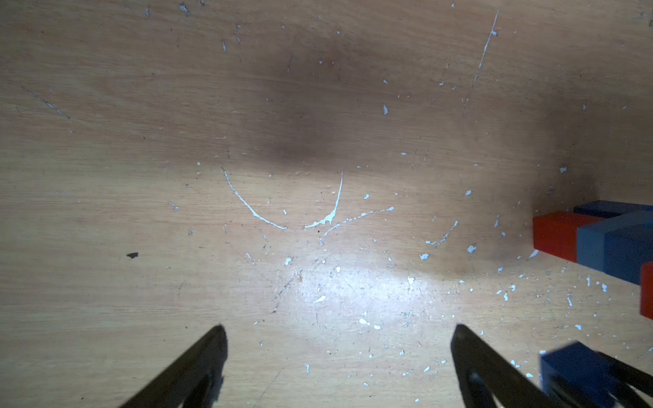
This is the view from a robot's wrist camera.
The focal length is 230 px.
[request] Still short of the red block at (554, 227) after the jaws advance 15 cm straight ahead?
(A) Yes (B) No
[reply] B
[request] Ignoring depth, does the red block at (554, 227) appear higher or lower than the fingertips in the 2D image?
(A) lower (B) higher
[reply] B
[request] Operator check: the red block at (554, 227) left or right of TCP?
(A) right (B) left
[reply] A
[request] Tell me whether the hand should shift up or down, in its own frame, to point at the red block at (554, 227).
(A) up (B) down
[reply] B
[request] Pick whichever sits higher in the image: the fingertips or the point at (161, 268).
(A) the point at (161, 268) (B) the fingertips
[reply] A
